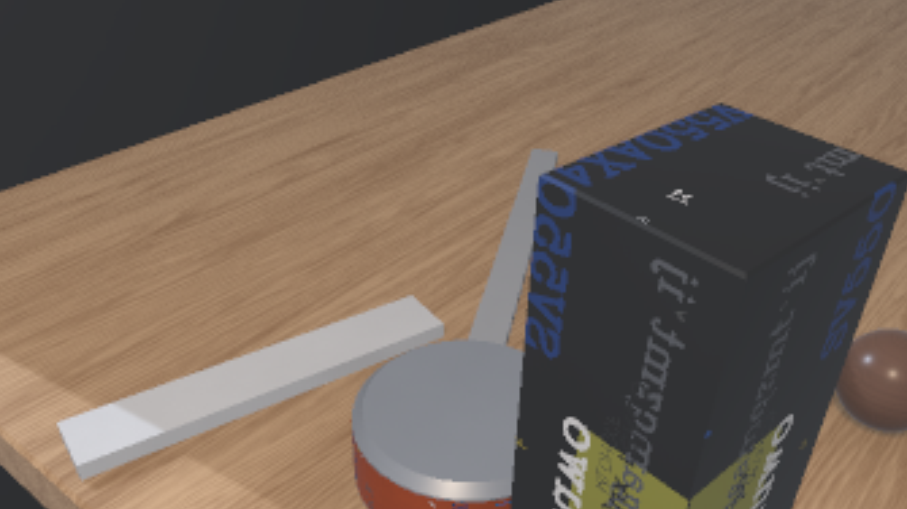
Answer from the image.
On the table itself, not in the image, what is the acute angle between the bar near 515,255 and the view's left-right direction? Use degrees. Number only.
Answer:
78
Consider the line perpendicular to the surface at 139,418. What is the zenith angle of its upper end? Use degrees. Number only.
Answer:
0
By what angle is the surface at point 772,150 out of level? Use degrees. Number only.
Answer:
0
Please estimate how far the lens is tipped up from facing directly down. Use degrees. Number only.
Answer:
58
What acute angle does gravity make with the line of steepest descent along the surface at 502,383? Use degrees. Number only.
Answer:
90
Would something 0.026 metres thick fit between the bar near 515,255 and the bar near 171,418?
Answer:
no
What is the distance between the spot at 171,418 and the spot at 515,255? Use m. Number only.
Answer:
0.194
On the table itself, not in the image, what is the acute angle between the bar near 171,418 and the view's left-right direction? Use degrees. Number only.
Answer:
34
